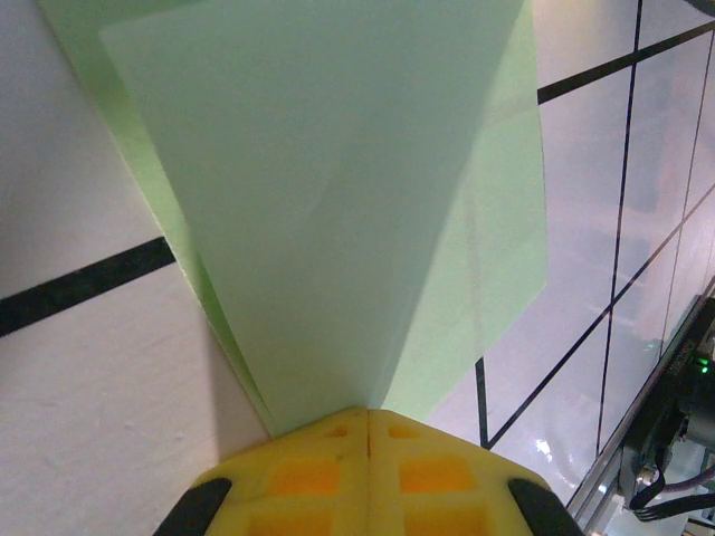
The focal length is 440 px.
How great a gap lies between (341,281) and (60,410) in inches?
1.82

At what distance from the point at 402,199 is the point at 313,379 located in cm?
3.9

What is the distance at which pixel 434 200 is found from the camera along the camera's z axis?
0.309ft

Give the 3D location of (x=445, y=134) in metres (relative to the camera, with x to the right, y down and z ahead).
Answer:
(0.019, -0.028, 0.092)

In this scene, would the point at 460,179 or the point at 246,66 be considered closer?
the point at 246,66

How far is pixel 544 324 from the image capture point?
0.489 ft

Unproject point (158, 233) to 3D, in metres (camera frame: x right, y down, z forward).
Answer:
(-0.026, -0.005, 0.058)

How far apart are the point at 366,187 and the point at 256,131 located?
2.4 centimetres

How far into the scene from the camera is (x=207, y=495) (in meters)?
0.060

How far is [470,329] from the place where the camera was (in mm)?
117

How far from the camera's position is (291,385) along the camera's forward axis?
0.260ft

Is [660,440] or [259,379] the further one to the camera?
[660,440]

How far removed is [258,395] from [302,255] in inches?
0.99

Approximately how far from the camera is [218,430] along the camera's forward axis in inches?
2.79

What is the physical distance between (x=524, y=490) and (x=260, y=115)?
2.56 inches

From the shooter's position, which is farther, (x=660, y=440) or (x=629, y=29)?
(x=660, y=440)

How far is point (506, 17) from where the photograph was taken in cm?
9.7

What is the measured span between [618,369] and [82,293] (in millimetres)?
247

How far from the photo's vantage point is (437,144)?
9.1cm

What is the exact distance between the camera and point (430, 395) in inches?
4.37

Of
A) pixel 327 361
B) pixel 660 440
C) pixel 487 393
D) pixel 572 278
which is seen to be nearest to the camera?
pixel 327 361

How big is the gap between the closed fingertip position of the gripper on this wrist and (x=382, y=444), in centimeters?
2.0

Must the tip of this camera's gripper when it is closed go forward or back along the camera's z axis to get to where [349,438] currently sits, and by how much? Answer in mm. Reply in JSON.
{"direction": "back", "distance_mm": 17}

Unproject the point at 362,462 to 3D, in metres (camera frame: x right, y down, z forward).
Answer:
(0.001, 0.030, 0.069)

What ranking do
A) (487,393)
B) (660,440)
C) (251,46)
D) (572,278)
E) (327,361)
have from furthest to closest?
1. (660,440)
2. (572,278)
3. (487,393)
4. (327,361)
5. (251,46)

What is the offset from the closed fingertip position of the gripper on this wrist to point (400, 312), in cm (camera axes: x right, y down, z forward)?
(0.8, -2.5, 0.2)

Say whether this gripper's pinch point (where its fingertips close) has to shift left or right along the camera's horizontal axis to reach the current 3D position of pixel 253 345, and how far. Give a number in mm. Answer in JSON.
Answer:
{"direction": "left", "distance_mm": 18}
